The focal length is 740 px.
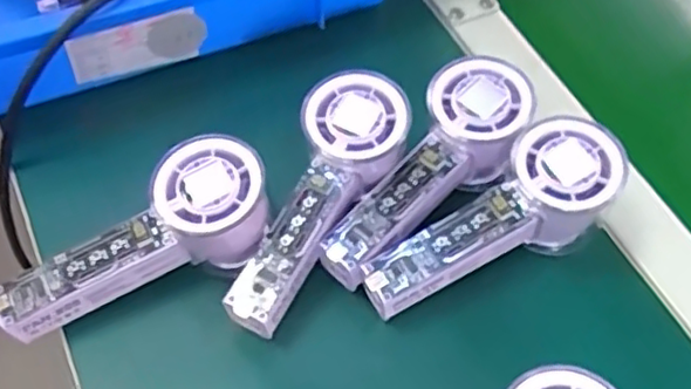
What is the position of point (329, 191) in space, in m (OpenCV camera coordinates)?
(-0.008, -0.002, 0.390)

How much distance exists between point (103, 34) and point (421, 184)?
8.01 inches

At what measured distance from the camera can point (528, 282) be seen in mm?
404

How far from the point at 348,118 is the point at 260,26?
128 mm

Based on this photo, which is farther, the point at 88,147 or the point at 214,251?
the point at 88,147

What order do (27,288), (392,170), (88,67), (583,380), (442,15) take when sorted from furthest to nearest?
(442,15) → (88,67) → (392,170) → (27,288) → (583,380)

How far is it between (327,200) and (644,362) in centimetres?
18.8

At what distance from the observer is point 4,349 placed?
1213 millimetres

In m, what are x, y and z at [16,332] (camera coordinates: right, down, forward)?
(-0.165, 0.069, 0.371)

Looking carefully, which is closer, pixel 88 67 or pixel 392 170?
pixel 392 170

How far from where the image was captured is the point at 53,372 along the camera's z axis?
120.6 cm

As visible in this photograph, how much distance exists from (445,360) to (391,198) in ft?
0.30

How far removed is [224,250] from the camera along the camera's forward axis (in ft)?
1.27

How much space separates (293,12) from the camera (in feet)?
1.61

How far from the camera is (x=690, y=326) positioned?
39.2 cm

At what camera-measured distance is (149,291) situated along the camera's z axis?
0.40 metres

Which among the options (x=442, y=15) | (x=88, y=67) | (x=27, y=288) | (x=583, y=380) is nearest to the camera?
(x=583, y=380)

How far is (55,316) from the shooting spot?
376mm

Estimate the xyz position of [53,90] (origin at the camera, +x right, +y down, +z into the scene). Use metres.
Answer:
(-0.182, -0.064, 0.459)

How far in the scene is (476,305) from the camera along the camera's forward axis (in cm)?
40.3

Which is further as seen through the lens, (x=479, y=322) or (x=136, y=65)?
(x=136, y=65)

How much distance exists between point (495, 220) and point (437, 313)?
0.06 meters

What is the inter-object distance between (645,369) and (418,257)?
0.14m
